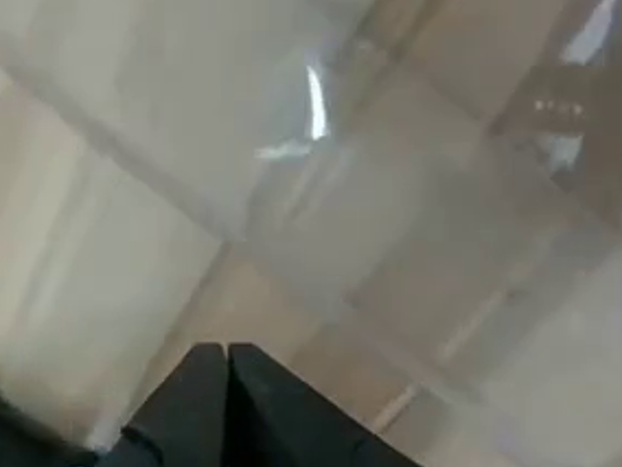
What's farther from the viewpoint: the spot at pixel column 375, row 422 or the spot at pixel column 447, row 25? Tell me briefly.
The spot at pixel column 375, row 422 sits farther back.
What's farther from the viewpoint: the spot at pixel column 601, row 459 or the spot at pixel column 599, row 174? Tell me briefly.
The spot at pixel column 601, row 459 sits farther back.
What's farther from the viewpoint: the spot at pixel column 200, row 450 or the spot at pixel column 614, row 277? Tell me briefly.
The spot at pixel column 614, row 277 sits farther back.
How far apart are the spot at pixel column 375, row 422 and the spot at pixel column 614, row 277 in real space, point to point? [centimetres] Tell me briefly.
It's about 6.5 centimetres.
What's the distance between the spot at pixel column 493, row 327 and the spot at pixel column 599, row 174? [centimetres] Tell me briefly.
4.0 centimetres or so.
Now find how far the spot at pixel column 447, row 25 is from the spot at pixel column 200, row 450. [centimetres] Tell me briefly.
Around 10.6 centimetres, point to point.
What depth would a depth sensor at the camera report for the spot at pixel column 493, row 327? [centimetres] Tell me briefly.
Approximately 17.2 centimetres.
